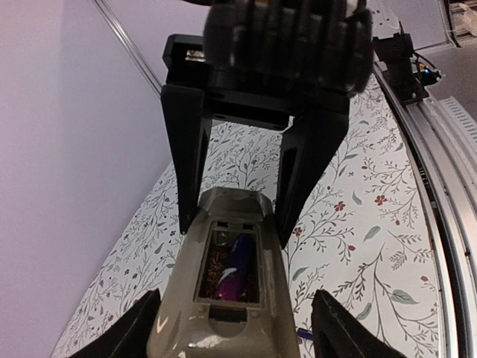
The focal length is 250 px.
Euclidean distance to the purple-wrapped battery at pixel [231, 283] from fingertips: 1.3 cm
